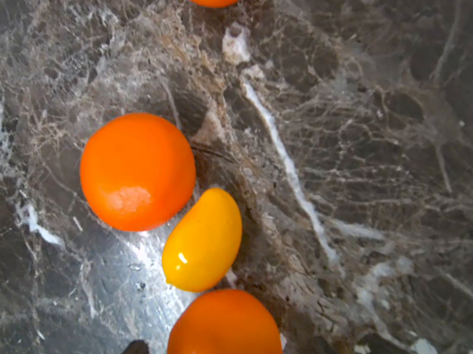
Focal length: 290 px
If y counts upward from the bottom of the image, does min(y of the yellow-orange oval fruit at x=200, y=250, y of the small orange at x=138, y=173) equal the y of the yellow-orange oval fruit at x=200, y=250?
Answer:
Yes.
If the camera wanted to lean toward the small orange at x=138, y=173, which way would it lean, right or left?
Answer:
Left.
